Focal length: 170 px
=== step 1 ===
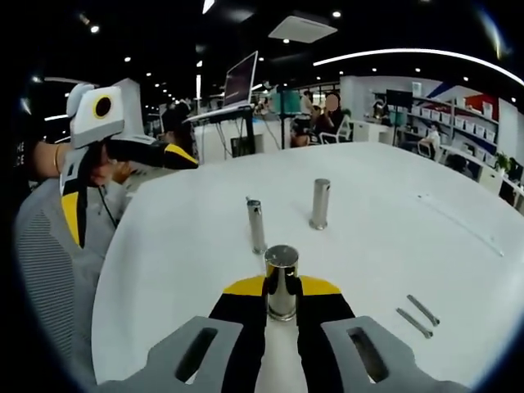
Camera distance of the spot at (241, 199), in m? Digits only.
0.301
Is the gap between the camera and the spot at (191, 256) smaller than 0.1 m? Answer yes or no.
no
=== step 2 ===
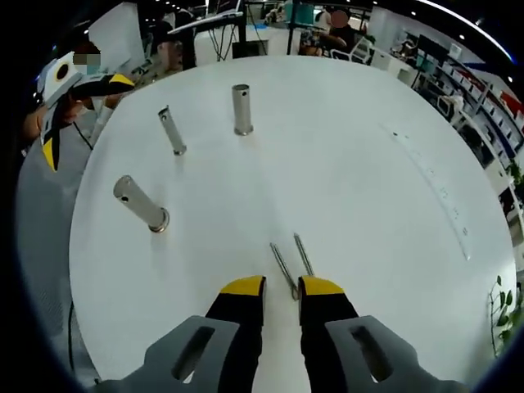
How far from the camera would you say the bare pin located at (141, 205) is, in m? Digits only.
0.108
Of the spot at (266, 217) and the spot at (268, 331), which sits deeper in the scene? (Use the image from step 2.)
spot at (266, 217)
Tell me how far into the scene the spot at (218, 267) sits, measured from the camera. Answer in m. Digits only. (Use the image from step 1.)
0.169
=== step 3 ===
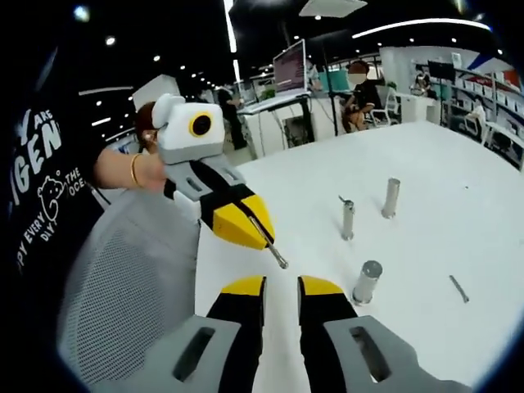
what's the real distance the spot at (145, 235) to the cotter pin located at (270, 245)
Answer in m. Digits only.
0.255
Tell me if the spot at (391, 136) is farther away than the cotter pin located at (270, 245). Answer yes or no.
yes
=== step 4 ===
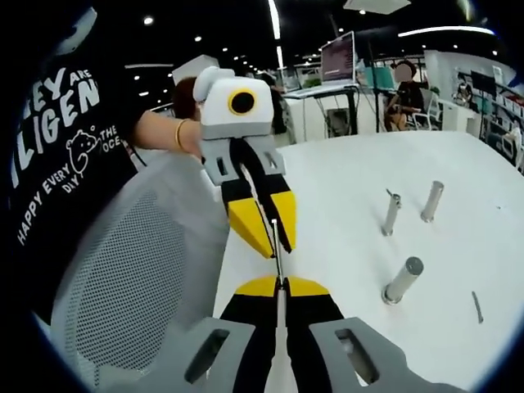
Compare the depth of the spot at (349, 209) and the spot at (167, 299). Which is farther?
spot at (349, 209)
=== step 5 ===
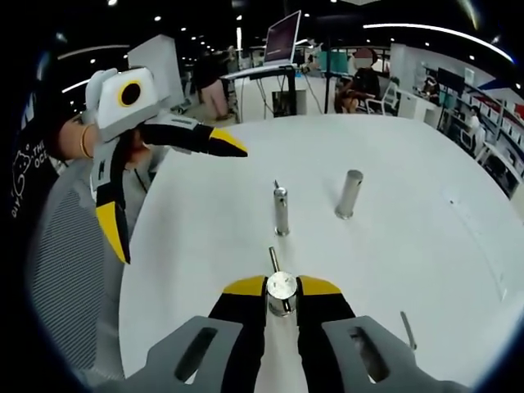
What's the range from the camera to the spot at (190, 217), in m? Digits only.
0.233
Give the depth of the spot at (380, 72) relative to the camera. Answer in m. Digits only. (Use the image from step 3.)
3.323
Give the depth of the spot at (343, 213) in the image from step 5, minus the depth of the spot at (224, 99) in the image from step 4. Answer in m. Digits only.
0.076
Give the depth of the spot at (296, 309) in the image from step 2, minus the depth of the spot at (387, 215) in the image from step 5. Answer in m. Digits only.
-0.093
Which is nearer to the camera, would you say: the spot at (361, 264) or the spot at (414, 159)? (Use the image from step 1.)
spot at (361, 264)
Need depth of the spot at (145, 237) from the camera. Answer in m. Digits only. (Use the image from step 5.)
0.206
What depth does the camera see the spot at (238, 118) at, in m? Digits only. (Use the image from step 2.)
0.188
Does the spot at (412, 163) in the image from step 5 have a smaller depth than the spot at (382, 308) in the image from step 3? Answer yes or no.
no
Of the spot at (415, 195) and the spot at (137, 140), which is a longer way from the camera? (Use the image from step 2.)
spot at (137, 140)
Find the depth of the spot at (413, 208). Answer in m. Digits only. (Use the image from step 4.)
0.218
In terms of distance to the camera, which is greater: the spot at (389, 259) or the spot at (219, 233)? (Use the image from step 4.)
spot at (219, 233)
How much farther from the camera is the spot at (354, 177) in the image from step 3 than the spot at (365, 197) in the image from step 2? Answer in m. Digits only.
0.178
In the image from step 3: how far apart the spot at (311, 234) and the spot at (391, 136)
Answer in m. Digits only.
0.542
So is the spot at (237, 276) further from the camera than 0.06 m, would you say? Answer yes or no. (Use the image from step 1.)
yes
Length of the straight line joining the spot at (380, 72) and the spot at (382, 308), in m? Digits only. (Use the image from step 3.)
5.880
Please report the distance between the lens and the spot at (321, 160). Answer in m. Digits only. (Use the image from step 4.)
0.416
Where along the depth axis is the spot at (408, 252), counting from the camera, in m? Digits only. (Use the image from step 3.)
0.174
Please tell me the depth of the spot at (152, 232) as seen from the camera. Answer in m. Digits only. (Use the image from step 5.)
0.214
